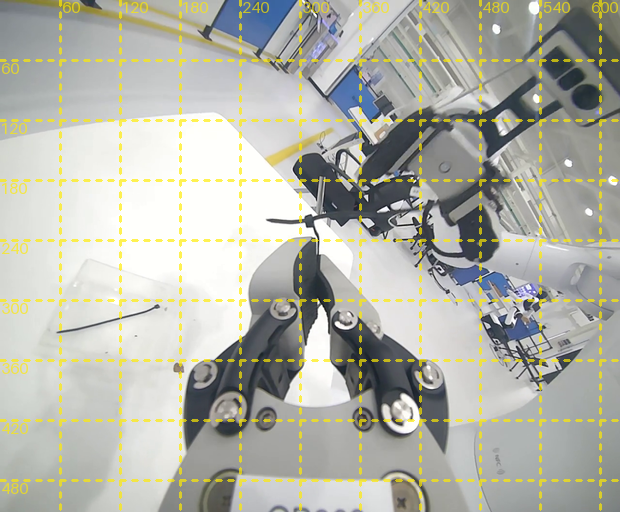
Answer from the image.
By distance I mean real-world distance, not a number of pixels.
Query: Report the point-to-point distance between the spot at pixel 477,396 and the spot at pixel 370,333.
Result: 3.70 metres
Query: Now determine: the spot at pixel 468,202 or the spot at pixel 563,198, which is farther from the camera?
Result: the spot at pixel 563,198
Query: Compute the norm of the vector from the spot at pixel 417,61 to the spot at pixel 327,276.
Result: 6.12 metres
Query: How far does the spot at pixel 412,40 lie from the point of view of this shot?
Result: 4.26 metres
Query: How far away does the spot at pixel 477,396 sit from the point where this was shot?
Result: 2.72 metres
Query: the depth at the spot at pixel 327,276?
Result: 0.11 metres
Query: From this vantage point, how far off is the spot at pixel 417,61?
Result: 4.39 metres
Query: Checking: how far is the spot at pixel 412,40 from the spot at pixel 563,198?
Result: 4.36 metres
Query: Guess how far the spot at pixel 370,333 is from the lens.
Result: 0.08 metres
